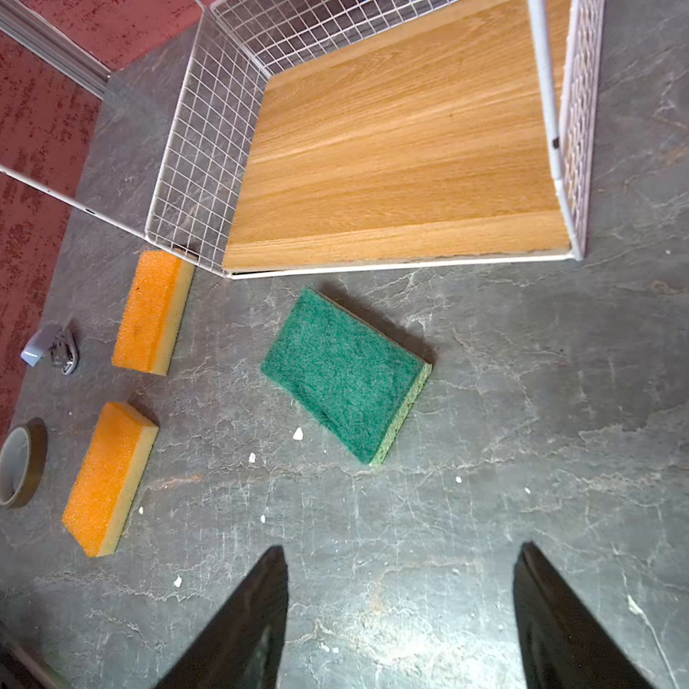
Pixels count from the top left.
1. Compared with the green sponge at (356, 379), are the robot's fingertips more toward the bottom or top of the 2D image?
bottom
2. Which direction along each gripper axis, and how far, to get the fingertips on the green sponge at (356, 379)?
left 2.2 cm, down 4.6 cm, forward 15.7 cm
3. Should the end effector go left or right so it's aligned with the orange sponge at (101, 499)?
left
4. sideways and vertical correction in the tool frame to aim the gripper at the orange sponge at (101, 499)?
left 26.5 cm, down 19.5 cm
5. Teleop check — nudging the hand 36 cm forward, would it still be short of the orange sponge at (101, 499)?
no
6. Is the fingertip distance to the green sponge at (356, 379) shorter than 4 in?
no
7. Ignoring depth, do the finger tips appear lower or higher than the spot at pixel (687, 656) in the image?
higher
